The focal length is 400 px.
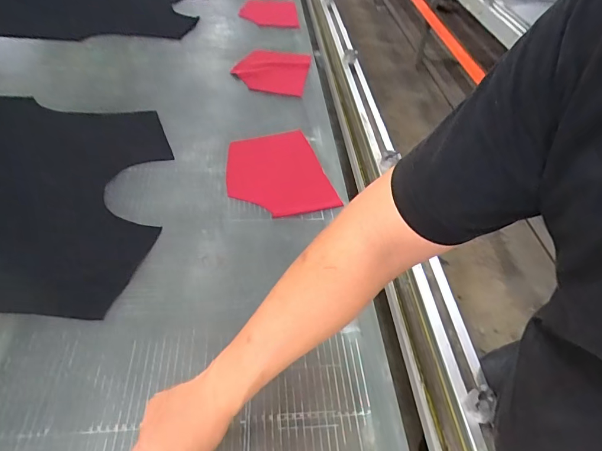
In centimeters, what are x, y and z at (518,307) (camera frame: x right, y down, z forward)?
(91.6, 34.8, 168.8)

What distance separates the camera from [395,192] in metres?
0.33

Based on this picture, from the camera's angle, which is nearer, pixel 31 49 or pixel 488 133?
pixel 488 133

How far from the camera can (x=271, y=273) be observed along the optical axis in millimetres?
662

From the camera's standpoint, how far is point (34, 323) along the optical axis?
1.907 feet

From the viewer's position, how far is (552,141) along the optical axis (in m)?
0.24

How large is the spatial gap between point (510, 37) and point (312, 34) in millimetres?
1050

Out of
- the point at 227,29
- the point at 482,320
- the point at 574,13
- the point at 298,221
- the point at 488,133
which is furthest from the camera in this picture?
the point at 482,320

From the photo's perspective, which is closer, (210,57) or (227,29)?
(210,57)

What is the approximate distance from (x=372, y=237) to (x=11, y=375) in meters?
0.52

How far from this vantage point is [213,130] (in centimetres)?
91.0

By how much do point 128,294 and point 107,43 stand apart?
840 mm

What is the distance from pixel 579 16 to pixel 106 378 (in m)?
0.61

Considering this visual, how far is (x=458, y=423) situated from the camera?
0.52m

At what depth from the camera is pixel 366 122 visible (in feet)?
3.21

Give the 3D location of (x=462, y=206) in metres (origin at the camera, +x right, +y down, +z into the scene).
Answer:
(0.120, -0.014, 0.299)

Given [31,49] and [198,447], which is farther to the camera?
[31,49]

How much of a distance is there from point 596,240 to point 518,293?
166.1 centimetres

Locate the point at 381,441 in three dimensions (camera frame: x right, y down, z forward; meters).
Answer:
(0.102, 0.275, 0.508)

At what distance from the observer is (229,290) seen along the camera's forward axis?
631 mm

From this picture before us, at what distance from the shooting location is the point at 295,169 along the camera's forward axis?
2.851 ft

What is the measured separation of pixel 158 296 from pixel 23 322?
0.613 ft

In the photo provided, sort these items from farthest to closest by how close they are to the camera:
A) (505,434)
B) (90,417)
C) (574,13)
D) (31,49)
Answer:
(31,49), (90,417), (505,434), (574,13)
